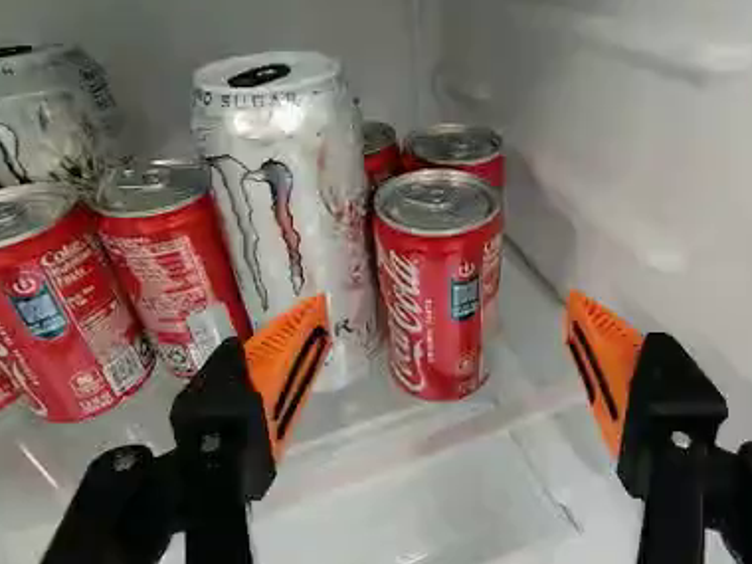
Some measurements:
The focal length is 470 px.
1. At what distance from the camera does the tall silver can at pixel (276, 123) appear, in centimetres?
~17.0 centimetres
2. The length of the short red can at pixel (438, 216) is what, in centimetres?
~10.9 centimetres
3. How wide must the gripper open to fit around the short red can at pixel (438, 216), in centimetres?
~5.0 centimetres
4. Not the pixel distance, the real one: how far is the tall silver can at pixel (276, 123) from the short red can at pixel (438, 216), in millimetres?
~72 millimetres
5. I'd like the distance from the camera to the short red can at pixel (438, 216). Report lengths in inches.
~7.7 inches
